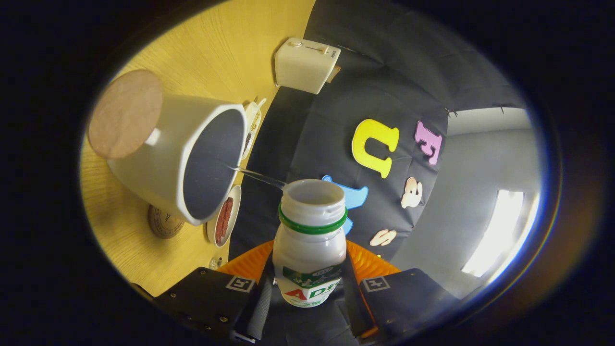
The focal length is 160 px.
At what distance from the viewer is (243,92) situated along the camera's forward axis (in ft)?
0.900

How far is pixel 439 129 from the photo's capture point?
110.2 centimetres

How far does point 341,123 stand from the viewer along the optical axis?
820 millimetres

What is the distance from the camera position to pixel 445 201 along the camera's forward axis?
1.117 metres

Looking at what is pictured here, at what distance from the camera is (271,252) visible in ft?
0.381

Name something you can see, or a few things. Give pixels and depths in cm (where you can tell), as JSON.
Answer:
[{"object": "wooden table", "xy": [212, 53]}, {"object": "black cloth wall", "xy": [307, 144], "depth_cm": 77.6}, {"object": "round cork coaster", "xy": [126, 114]}, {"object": "big white cup", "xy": [163, 158]}, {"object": "bottle", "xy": [311, 250], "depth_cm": 8.9}, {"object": "cream toaster", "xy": [305, 64], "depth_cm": 33.6}]

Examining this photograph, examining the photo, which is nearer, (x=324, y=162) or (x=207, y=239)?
(x=207, y=239)

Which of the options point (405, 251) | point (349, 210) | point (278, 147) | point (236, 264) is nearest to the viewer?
point (236, 264)

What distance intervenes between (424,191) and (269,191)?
120.4 centimetres

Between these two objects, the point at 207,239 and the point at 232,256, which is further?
the point at 232,256

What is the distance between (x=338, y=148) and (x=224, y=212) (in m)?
0.669

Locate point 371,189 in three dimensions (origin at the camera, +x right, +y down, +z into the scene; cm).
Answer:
(35.5, 6.9, 90.4)

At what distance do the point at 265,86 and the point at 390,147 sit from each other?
2.816 feet

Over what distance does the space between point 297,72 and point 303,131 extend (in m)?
0.396

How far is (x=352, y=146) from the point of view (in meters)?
0.848

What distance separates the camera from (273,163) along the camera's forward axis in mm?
743

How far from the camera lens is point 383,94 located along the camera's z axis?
35.23 inches

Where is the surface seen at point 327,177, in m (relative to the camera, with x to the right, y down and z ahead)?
(0.080, -0.010, 0.820)
